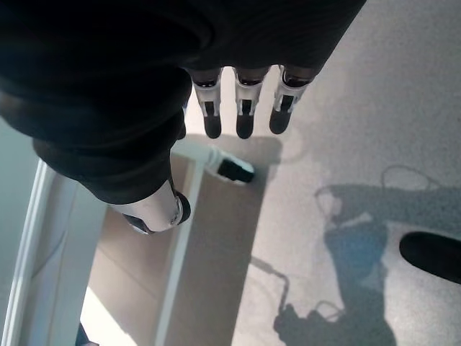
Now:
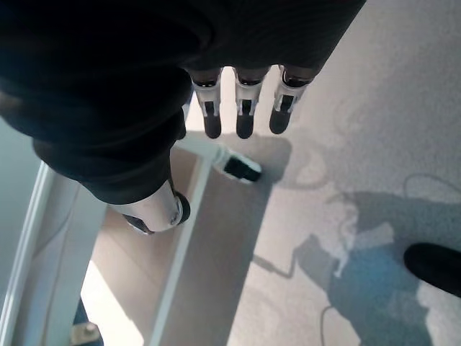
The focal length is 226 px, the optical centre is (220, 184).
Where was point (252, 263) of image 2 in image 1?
[250, 265]
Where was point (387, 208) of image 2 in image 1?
[379, 201]
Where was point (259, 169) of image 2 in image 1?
[252, 170]
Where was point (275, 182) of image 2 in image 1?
[268, 181]
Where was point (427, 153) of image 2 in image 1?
[414, 146]
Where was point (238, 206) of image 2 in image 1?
[233, 208]
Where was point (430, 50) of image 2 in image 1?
[410, 46]
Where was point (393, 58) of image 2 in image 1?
[375, 55]
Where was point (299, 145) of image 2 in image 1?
[289, 144]
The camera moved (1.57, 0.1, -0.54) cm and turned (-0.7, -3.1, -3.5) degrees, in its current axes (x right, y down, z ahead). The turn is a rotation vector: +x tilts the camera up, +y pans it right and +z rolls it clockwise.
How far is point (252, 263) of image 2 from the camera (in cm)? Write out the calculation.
Same point in image 1: (250, 265)
Lens distortion: small
Corrected for the turn = (250, 265) rotated by (0.7, 3.1, 3.5) degrees = (257, 265)
Disparity in x = 257 - 252 = 5 px, too small to triangulate
Estimated depth ~ 63.5 cm
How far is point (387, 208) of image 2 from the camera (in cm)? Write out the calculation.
Same point in image 1: (379, 201)
Lens distortion: small
Corrected for the turn = (379, 201) rotated by (0.7, 3.1, 3.5) degrees = (396, 209)
Disparity in x = 396 - 387 = 9 px, too small to triangulate
Estimated depth ~ 44.8 cm
